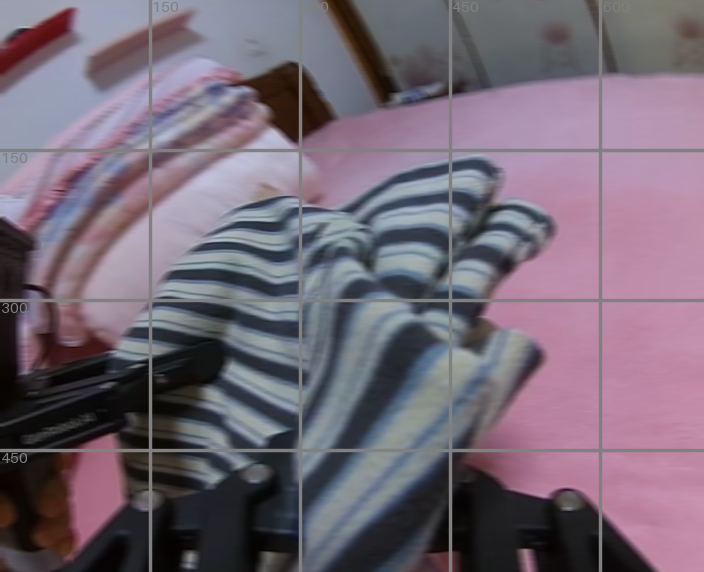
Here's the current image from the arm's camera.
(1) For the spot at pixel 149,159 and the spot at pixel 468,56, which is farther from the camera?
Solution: spot at pixel 468,56
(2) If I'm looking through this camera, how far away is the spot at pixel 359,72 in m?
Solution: 1.95
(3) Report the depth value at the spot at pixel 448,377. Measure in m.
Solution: 0.07
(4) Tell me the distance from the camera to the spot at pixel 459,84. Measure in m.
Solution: 1.60
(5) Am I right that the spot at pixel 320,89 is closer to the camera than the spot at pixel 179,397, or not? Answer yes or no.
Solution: No
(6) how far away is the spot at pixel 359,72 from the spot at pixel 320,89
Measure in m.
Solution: 0.39
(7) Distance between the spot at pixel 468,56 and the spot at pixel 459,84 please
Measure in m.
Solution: 0.20
